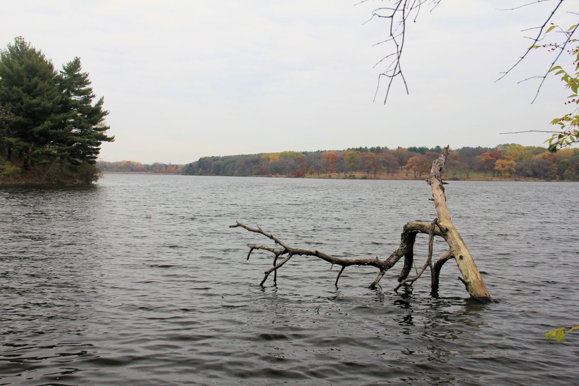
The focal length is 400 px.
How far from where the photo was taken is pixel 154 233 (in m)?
23.1

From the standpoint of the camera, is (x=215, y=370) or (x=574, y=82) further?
(x=215, y=370)

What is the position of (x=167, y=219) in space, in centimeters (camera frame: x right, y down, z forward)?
(-945, 202, 3061)

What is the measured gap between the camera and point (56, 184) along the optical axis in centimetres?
6844

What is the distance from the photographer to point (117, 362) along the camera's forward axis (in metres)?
6.93

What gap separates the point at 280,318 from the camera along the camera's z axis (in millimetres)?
9422

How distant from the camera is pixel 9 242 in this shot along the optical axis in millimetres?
18422

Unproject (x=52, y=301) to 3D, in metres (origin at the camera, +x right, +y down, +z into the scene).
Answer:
(-6.15, 2.81, 10.26)

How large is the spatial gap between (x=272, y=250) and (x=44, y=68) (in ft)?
219

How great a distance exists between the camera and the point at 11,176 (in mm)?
61188

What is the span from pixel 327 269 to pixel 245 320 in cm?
625

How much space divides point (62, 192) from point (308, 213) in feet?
112

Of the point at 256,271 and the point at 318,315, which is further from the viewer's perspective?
the point at 256,271

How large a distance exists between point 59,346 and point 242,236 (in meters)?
15.4

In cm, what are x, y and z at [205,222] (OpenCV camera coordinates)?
(-616, 218, 2916)

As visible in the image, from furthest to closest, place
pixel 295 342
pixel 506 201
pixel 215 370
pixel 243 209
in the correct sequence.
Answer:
pixel 506 201
pixel 243 209
pixel 295 342
pixel 215 370

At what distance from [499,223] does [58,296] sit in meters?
30.5

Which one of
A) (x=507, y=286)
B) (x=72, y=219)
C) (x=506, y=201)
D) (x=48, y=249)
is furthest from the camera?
(x=506, y=201)

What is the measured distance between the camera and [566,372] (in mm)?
6902

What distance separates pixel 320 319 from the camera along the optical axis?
9.39 metres

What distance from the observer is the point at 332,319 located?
9430 mm

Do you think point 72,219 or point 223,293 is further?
point 72,219

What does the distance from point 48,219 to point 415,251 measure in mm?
24020
